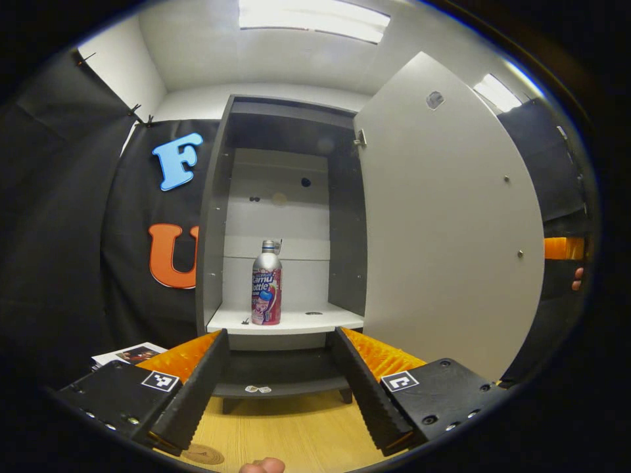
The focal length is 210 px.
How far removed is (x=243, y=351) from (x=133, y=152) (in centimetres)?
120.1

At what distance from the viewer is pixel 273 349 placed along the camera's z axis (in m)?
0.594

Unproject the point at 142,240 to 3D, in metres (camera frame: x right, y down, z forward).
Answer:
(-0.728, 0.017, 0.669)

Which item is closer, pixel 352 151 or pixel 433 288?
pixel 433 288

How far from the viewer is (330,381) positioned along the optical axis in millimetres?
421

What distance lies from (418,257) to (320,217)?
1.504ft

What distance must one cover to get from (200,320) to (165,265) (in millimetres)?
540

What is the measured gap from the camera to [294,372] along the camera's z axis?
462 mm

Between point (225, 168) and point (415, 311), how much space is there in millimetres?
586

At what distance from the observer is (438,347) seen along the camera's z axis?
0.803 feet

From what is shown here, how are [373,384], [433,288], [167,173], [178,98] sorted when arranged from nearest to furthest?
1. [373,384]
2. [433,288]
3. [167,173]
4. [178,98]

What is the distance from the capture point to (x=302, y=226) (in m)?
0.712

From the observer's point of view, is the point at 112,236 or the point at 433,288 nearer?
the point at 433,288

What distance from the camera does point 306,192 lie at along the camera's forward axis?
2.464 feet

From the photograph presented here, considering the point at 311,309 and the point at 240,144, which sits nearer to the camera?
the point at 311,309

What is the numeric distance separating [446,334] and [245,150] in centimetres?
85.3

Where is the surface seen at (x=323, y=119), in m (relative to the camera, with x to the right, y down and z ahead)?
(0.034, -0.380, 0.520)

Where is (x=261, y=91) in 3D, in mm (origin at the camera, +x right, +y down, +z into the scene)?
(-460, -1626, 1552)

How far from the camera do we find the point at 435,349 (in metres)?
0.248

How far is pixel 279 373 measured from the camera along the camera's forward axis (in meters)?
0.452

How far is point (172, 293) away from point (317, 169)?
32.25 inches

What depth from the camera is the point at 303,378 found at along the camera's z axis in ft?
1.415

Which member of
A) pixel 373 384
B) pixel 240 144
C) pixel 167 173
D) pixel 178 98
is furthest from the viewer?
pixel 178 98
